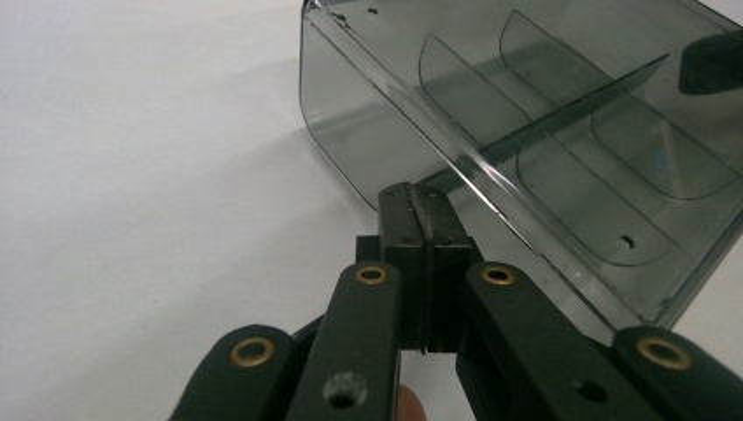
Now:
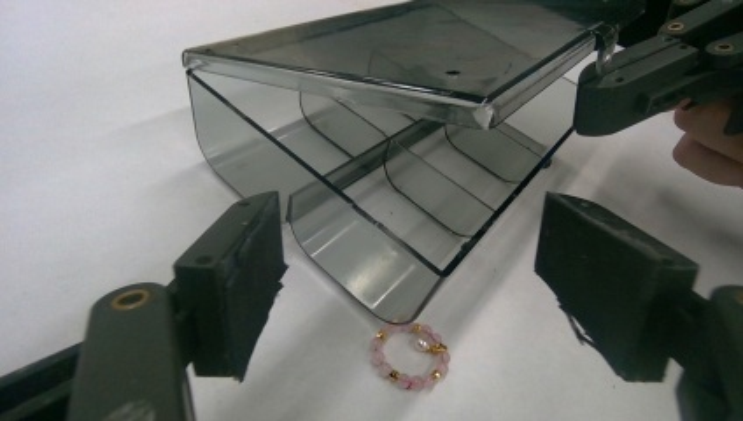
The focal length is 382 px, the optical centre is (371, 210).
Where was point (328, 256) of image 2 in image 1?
hidden
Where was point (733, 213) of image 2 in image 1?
out of view
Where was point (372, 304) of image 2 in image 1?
hidden
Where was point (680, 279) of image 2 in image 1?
on the gripper
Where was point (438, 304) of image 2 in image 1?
hidden
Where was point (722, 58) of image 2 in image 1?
out of view
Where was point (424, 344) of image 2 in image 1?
out of view
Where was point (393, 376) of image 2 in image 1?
out of view
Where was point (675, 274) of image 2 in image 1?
on the gripper
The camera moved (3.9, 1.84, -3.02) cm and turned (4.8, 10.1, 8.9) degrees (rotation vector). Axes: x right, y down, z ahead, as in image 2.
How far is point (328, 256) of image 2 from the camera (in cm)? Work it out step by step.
Same point in image 1: hidden, so can't triangulate
Depth ≈ 15.1 cm
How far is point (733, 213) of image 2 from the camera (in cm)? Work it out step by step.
Same point in image 1: out of view, so can't triangulate
Depth ≈ 25.6 cm
